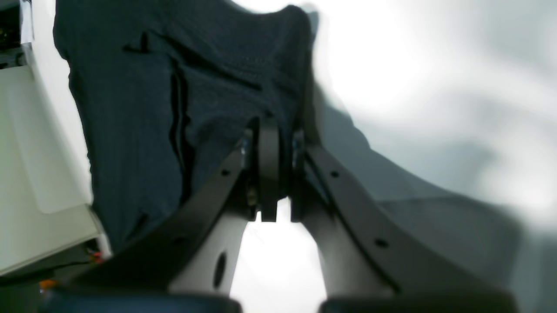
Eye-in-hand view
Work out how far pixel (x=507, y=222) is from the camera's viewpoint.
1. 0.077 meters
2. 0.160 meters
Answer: 1
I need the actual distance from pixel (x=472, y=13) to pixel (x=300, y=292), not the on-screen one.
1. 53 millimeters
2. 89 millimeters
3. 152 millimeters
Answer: 3
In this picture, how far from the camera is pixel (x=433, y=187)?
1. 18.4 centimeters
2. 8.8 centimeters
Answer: 2
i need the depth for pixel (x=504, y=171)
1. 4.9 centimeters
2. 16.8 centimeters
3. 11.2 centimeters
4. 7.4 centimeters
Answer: 4
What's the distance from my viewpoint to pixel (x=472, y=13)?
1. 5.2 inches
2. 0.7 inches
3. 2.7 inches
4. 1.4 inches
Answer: 3
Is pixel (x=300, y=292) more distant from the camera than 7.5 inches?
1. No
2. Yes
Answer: 1
